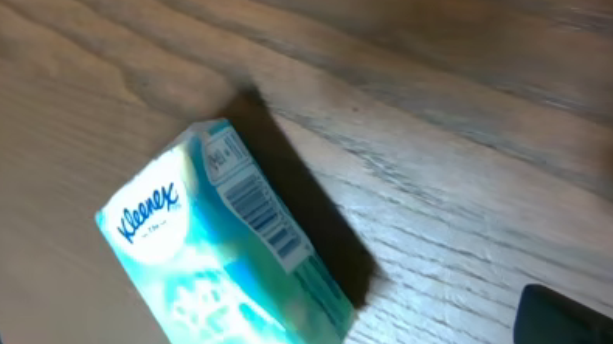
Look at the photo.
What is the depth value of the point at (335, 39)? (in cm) 13.9 cm
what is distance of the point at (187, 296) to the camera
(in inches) 5.7 in
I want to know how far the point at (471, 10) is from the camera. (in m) 0.124 m
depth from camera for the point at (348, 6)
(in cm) 13.5 cm
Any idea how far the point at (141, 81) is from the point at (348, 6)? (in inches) 3.1 in
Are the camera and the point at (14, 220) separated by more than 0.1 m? Yes
